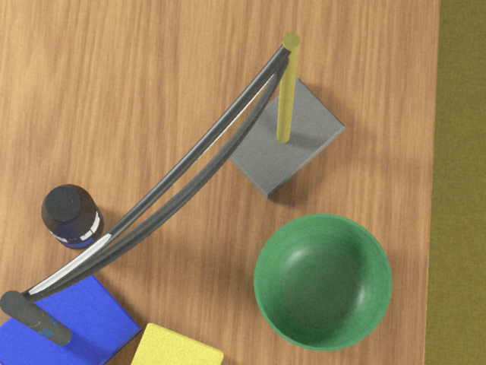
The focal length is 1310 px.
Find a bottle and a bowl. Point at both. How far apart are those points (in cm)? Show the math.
Bottle: pixel (72, 216), depth ~ 110.1 cm
Bowl: pixel (323, 282), depth ~ 118.4 cm
Difference in the image plane ~ 22.4 cm
Depth difference = 118.4 - 110.1 = 8.3 cm
Distance = sqrt(difference in the image plane**2 + depth difference**2) = sqrt(22.4**2 + 8.3**2) = 23.9 cm
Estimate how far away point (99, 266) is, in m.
1.04
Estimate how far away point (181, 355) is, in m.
1.14
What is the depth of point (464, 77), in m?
2.07
